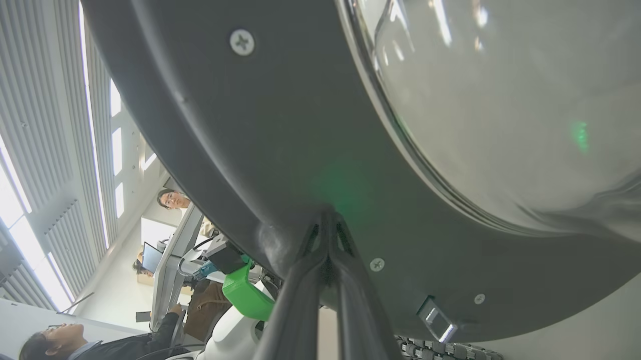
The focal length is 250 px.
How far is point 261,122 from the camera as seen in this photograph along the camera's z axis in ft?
0.332
